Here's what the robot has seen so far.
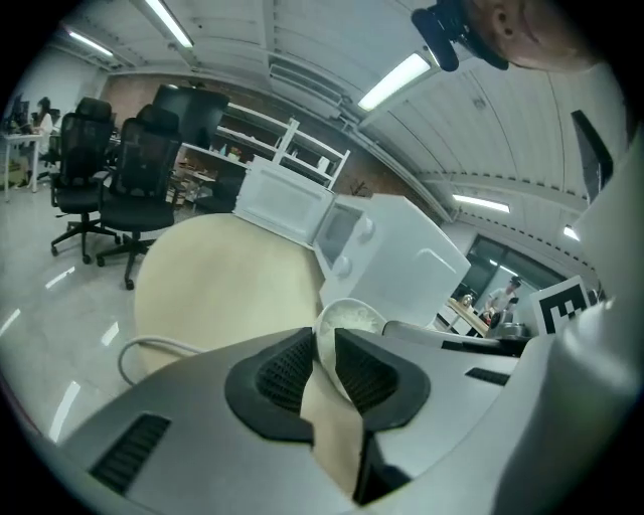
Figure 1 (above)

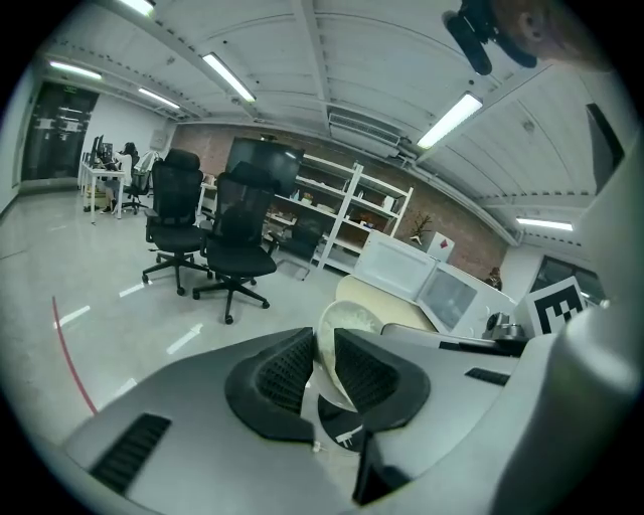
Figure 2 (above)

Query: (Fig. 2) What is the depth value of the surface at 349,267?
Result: 2.95 m
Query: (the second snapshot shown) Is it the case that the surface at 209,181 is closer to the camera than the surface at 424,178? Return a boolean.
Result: false
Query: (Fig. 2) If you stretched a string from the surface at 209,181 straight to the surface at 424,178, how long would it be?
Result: 4.92 m
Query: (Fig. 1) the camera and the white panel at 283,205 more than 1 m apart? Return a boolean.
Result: false
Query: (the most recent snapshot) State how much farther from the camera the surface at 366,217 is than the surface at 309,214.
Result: 0.42 m
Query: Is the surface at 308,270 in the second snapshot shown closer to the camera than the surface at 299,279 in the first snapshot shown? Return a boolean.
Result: false
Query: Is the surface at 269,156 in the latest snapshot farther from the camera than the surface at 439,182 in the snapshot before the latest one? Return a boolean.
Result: false
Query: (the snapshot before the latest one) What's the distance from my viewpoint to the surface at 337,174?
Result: 2.36 m
